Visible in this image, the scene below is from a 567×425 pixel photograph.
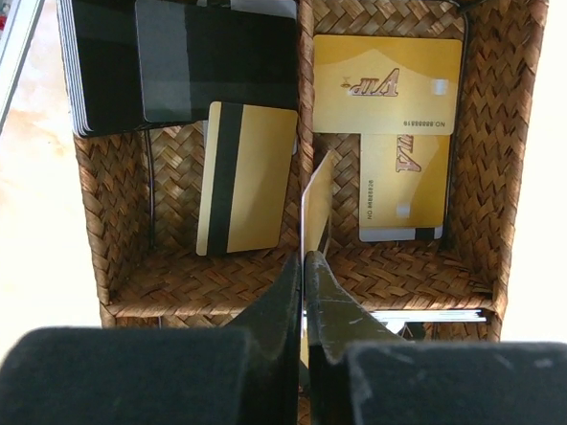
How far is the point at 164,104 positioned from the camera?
0.199 meters

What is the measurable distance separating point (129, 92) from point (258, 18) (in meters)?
0.079

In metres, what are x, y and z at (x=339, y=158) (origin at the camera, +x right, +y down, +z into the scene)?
(0.034, -0.033, 0.251)

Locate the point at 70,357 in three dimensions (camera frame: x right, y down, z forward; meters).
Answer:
(-0.017, 0.011, 0.034)

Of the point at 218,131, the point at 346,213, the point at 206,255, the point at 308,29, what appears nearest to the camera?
the point at 308,29

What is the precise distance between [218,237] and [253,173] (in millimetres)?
42

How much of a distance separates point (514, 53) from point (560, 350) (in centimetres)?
18.4

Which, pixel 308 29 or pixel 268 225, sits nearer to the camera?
pixel 308 29

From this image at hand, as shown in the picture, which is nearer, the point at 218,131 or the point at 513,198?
the point at 513,198

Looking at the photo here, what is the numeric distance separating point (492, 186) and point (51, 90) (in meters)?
0.247

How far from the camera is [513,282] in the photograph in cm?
27.5

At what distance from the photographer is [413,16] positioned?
8.98 inches

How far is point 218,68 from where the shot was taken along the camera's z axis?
20.9 centimetres

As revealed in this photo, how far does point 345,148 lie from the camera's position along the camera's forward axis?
0.249 meters

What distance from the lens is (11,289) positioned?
0.275m

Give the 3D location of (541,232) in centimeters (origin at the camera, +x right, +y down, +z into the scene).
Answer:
(17.2, 1.3, 26.5)

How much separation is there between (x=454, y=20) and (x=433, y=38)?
1.5cm

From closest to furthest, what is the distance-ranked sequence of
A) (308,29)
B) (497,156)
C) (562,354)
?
(562,354)
(308,29)
(497,156)

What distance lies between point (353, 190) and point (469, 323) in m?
0.100

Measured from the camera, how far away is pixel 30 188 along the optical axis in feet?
0.843

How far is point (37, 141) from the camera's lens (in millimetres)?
249

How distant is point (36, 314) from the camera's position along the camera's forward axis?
0.280m
